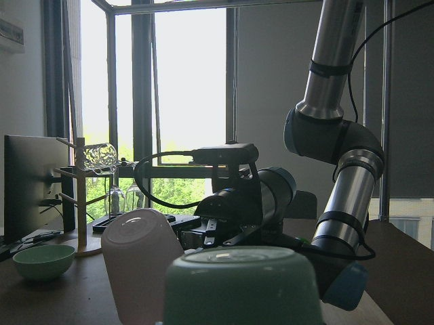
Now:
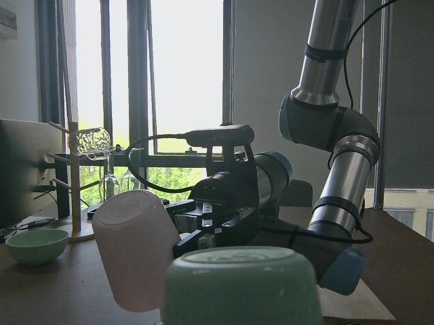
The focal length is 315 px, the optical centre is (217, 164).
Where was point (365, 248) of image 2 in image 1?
[368, 262]
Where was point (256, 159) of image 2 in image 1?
[260, 175]
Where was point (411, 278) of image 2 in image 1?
[419, 294]
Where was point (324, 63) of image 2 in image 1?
[328, 79]
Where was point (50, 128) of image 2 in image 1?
[56, 143]
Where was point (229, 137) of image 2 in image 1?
[234, 156]
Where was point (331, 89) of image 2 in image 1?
[336, 104]
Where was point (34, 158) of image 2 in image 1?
[40, 172]
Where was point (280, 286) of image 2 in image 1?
on the gripper
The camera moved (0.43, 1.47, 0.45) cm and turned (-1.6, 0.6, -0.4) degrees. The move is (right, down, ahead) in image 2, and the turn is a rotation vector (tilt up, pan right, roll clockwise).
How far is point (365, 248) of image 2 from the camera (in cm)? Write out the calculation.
Same point in image 1: (368, 262)
Lens distortion: small
Without the rotation = (368, 262) rotated by (1.6, -0.6, 0.4) degrees = (362, 253)
Disparity in y = 253 - 248 = 5 px, too small to triangulate
Depth: about 84.8 cm
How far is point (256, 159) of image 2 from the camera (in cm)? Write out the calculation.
Same point in image 1: (260, 175)
Lens distortion: small
Without the rotation = (260, 175) rotated by (1.6, -0.6, 0.4) degrees = (257, 166)
Disparity in y = 166 - 159 = 7 px, too small to triangulate
Depth: about 50.1 cm
